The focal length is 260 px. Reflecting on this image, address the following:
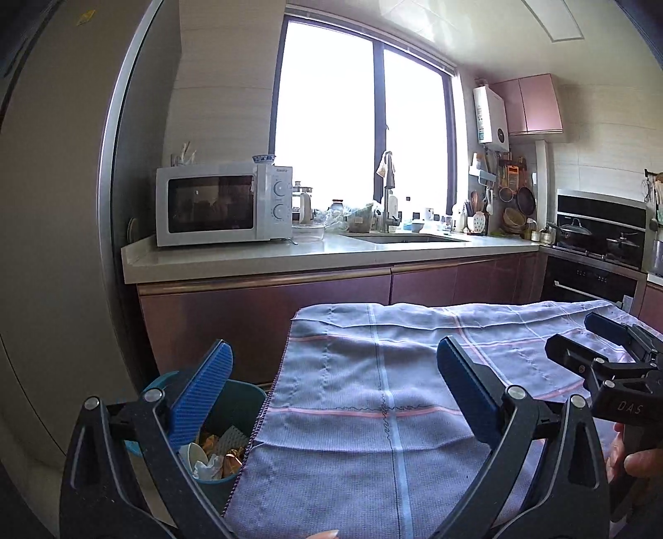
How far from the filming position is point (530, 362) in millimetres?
294

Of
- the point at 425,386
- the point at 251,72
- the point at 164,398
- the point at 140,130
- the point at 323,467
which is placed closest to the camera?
the point at 164,398

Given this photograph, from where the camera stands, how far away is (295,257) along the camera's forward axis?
634mm

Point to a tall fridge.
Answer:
(54, 207)

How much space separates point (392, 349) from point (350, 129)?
138.9cm

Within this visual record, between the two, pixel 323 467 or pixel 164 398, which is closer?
pixel 164 398

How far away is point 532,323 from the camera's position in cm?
41.3

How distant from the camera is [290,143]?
4.052 ft

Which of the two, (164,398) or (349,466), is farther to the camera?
(349,466)

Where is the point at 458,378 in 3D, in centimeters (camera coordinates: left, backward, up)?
(-4.9, -8.6, -4.4)

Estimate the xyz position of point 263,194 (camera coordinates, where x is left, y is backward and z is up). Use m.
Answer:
(0.212, -0.728, 0.222)

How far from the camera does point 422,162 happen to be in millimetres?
1670

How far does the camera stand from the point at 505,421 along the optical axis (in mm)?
55

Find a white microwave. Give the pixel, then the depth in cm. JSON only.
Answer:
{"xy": [224, 203], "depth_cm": 70.5}

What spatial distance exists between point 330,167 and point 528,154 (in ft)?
6.403

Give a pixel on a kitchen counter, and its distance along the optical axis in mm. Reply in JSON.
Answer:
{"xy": [290, 257], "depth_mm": 628}

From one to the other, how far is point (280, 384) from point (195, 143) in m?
1.083

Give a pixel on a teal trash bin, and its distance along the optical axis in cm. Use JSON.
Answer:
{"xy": [245, 398], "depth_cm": 32.6}

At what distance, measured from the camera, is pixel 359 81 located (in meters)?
1.306

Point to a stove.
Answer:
[597,241]

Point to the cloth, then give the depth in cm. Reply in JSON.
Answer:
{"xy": [394, 373], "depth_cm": 29.9}

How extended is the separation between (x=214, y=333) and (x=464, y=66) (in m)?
2.573

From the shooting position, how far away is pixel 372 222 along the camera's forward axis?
1.298 meters
